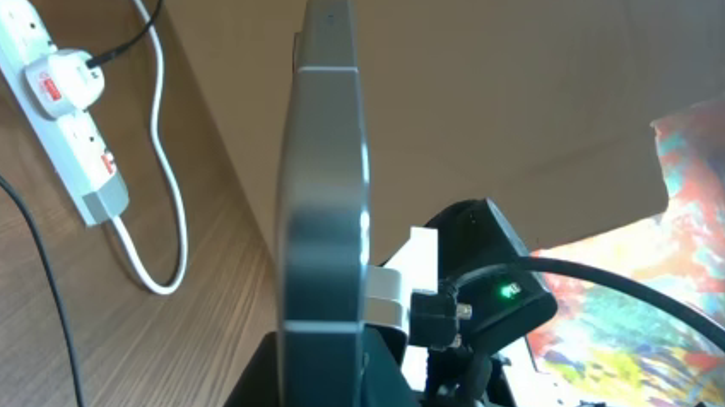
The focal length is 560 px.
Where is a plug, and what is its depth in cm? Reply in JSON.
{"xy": [64, 82], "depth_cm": 43.1}
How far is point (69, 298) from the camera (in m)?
0.434
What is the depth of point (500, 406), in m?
0.300
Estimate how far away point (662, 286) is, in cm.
246.1
